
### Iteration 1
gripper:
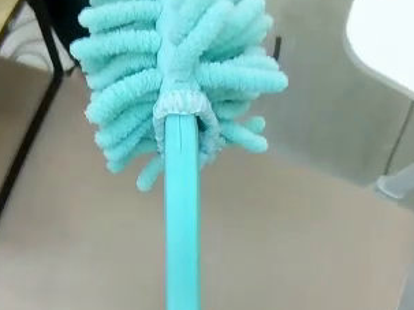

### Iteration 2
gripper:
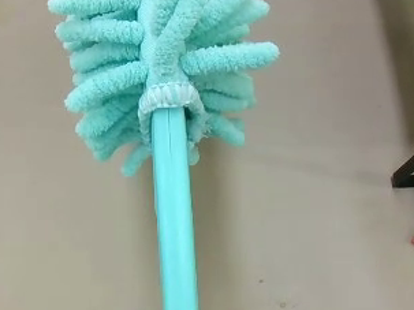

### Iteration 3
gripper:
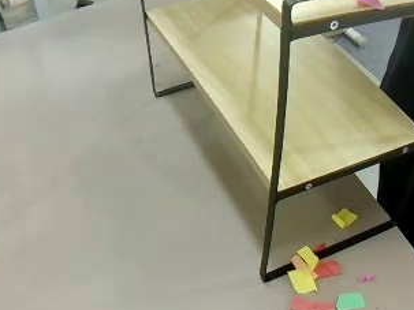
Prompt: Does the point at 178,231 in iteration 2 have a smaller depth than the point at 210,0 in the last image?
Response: Yes.

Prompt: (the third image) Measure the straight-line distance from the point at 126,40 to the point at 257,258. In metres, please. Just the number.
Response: 0.564

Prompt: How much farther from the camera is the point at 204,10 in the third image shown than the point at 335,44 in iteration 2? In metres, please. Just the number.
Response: 0.271

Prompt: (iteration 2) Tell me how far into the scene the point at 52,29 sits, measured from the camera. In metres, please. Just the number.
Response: 0.465

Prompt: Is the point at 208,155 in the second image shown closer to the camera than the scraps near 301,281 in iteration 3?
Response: Yes.

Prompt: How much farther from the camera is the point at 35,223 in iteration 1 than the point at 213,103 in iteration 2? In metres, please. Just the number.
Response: 0.274

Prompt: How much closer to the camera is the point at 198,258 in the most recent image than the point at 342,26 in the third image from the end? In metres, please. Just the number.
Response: 0.984

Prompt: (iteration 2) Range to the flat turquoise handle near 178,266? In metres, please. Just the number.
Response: 0.126

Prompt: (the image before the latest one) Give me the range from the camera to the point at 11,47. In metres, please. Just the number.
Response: 0.461

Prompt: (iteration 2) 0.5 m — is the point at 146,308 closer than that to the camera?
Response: Yes.

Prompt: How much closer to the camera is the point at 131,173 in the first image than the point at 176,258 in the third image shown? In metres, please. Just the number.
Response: 0.147

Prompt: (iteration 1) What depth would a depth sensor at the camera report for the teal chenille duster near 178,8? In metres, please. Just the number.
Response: 0.142

